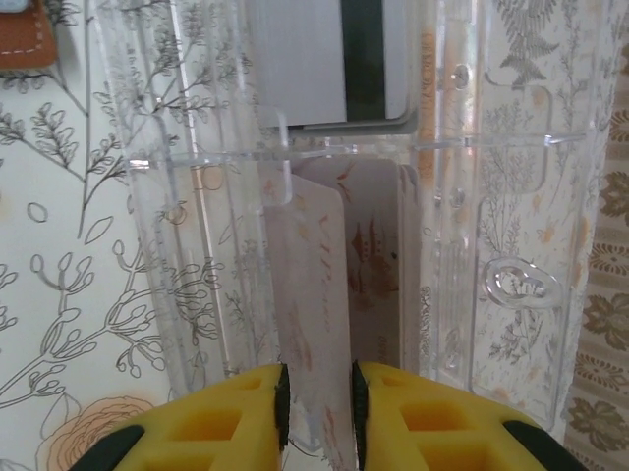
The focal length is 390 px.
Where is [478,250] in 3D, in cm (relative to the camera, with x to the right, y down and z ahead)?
(11.1, 1.1, 26.5)

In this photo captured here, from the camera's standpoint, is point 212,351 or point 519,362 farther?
point 519,362

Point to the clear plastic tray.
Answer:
(511, 196)

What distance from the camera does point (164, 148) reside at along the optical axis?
0.435ft

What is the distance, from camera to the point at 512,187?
276 millimetres

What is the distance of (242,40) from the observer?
0.141 metres

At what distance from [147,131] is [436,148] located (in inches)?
6.09

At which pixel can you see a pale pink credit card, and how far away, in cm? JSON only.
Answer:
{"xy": [314, 294], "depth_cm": 10.5}

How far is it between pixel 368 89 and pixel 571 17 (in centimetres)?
28.6

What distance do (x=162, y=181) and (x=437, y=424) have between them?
113 millimetres

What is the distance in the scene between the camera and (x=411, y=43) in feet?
0.287

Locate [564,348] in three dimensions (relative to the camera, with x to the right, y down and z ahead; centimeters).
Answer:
(26.3, 12.1, 40.4)

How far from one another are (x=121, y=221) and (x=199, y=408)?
8.2 cm

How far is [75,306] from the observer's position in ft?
0.412

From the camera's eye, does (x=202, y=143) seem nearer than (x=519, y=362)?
Yes

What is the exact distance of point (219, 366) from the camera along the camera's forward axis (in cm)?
16.2

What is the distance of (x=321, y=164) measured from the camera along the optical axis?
3.81 inches

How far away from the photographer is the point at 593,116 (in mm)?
334

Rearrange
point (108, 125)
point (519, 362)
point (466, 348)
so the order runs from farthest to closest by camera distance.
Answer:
point (519, 362) > point (466, 348) > point (108, 125)
